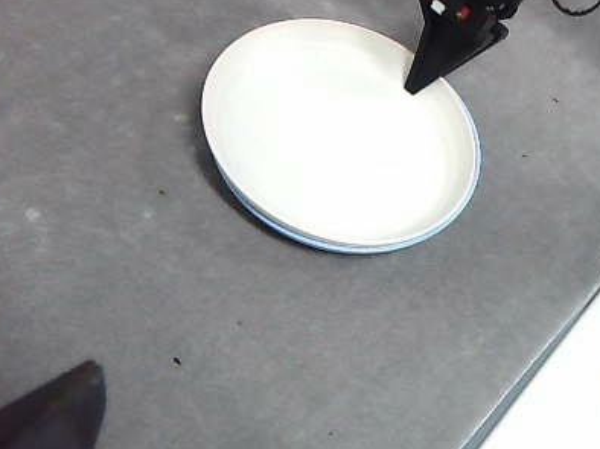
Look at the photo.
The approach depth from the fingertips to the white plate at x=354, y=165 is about 38 cm.
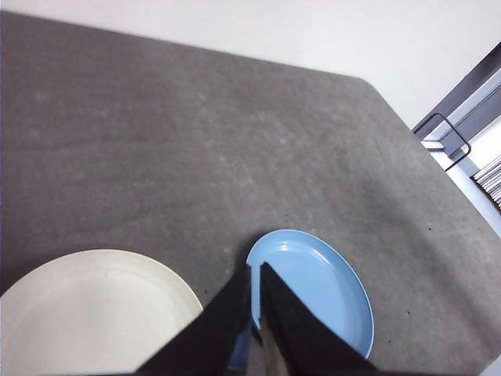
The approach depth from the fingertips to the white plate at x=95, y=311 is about 19 cm.
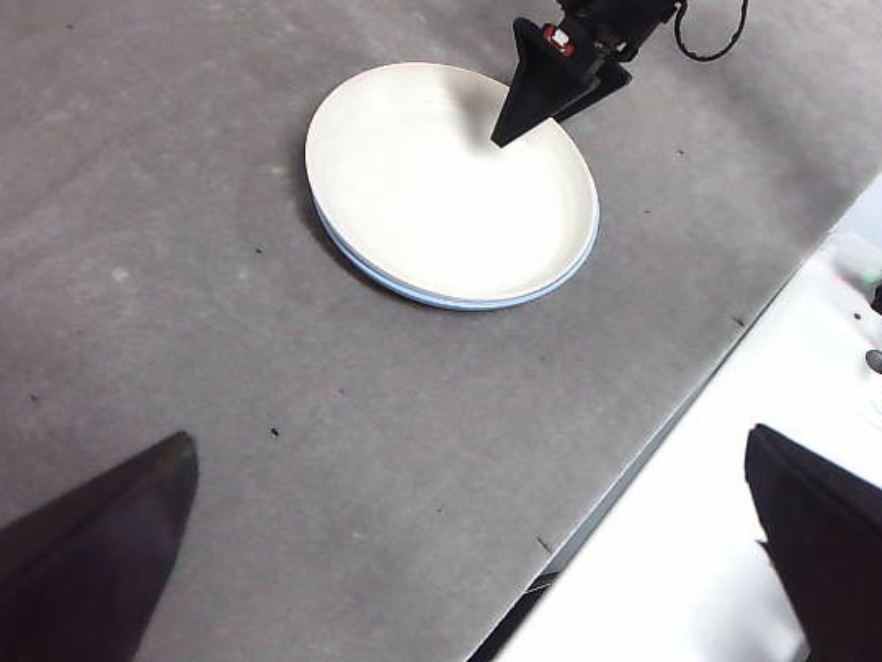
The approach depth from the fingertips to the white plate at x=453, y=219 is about 38 cm.
